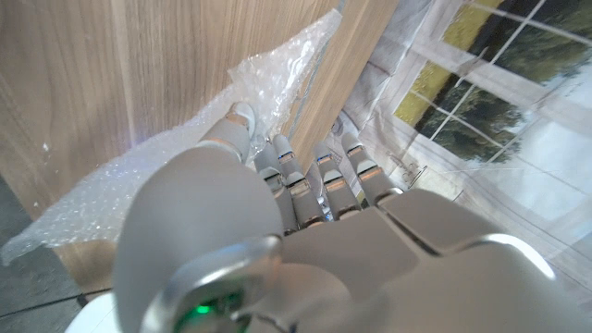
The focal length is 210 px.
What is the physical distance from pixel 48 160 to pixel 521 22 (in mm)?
759

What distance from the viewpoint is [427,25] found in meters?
0.513

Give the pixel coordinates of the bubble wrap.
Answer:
(165, 150)

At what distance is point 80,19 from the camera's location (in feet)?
0.565

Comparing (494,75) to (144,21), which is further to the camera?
(494,75)

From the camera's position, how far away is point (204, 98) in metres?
0.304

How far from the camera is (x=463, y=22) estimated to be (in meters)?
0.461

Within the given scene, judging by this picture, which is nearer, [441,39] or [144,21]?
[144,21]

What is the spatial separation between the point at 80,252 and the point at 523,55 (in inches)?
33.30

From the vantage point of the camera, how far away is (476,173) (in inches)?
20.49

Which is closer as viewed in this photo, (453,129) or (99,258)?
(99,258)

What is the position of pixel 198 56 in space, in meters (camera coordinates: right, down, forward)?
(-0.117, -0.133, 0.260)

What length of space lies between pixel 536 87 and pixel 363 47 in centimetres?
35.8

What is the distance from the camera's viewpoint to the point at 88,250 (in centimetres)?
32.5

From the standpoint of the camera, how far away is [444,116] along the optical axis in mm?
533

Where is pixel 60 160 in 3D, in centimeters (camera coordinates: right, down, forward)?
(-25.2, -1.1, 22.4)

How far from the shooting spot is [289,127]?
53.6 cm

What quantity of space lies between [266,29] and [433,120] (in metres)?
0.492
